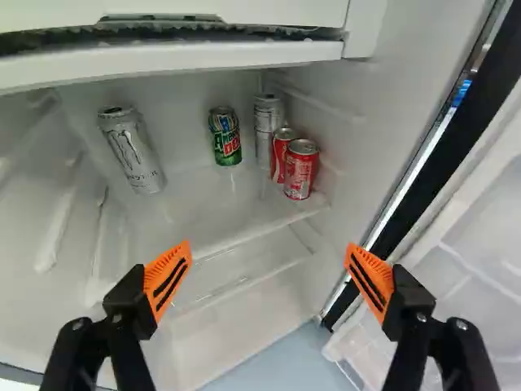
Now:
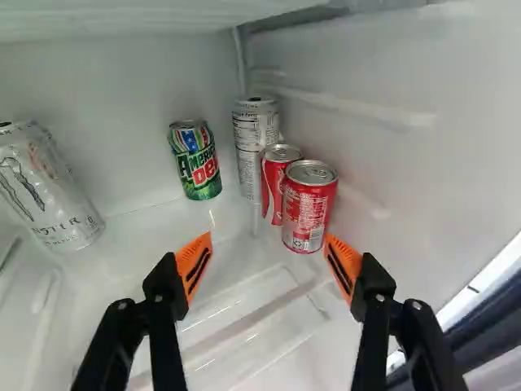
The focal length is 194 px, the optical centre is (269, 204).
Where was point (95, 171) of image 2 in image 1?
[159, 142]
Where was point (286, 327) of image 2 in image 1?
[284, 257]
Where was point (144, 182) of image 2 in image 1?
[189, 151]
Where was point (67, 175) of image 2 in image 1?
[150, 143]
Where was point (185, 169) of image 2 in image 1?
[218, 143]
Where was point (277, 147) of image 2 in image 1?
[283, 130]
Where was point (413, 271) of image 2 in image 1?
[356, 205]
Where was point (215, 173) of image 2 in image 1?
[238, 146]
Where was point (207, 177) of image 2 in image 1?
[233, 149]
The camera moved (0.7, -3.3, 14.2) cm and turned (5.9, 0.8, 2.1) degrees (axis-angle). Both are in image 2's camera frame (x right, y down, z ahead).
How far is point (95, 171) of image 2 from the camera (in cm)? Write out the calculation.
Match in image 1: (159, 142)
Lens distortion: small
Corrected for the turn = (159, 142) rotated by (-5.9, -0.8, -2.1) degrees = (157, 167)
Parallax in x = 157 - 95 = 62 px
Pixels from centre = 157 - 269 = -112 px
Depth = (focal length * move right - pixels from centre * move ahead) / parallax = (194 * 0.7 - (-112) * 14.2) / 62 = (135.8 - (-1590.4)) / 62 = 1726.2 / 62 = 27.8 cm
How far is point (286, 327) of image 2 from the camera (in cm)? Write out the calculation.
Match in image 1: (284, 257)
Lens distortion: small
Corrected for the turn = (284, 257) rotated by (-5.9, -0.8, -2.1) degrees = (284, 279)
Parallax in y = 279 - 327 = -48 px
Pixels from centre = 279 - 204 = 75 px
Depth = (focal length * move down - pixels from centre * move ahead) / parallax = (194 * (-3.3) - 75 * 14.2) / (-48) = (-640.2 - 1065) / (-48) = -1705.2 / (-48) = 35.5 cm
